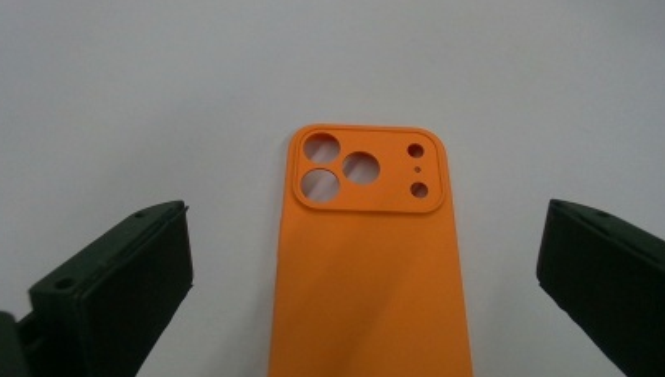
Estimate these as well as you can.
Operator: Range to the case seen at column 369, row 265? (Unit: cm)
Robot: 15.0 cm from the camera.
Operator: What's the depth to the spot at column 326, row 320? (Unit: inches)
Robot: Roughly 5.5 in.
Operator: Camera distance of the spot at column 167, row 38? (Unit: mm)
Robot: That's 210 mm.
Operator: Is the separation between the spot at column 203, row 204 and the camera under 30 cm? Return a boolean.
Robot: true
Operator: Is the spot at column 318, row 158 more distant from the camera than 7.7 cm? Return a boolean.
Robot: true
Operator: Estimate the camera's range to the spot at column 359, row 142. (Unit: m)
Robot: Close to 0.173 m.
